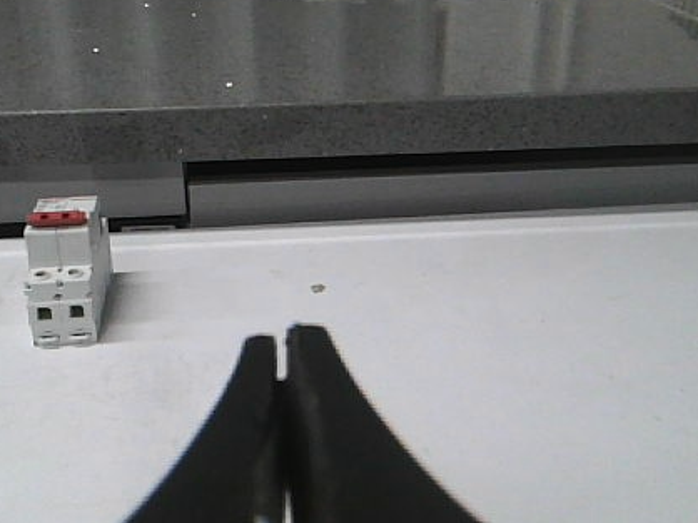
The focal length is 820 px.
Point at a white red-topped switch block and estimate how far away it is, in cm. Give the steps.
Pixel: (69, 251)
Edges: (67, 198), (67, 343)
Size in the image = 343 - 198 = 145 px
True size ~ 8.1 cm
Distance = focal length * true size / size in the image = 820 * 8.1 / 145 = 45.8 cm
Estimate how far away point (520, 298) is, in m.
0.500
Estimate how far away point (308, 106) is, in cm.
55.2
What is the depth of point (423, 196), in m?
0.603
